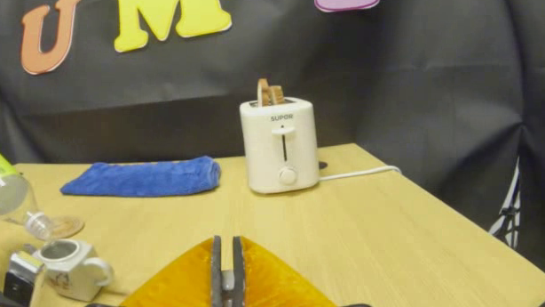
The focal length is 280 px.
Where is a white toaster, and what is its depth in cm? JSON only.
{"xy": [278, 126], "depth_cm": 44.4}
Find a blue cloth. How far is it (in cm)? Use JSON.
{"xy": [171, 177], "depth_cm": 56.7}
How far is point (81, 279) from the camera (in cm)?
18.9
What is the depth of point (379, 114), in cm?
61.4
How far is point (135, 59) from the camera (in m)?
0.744
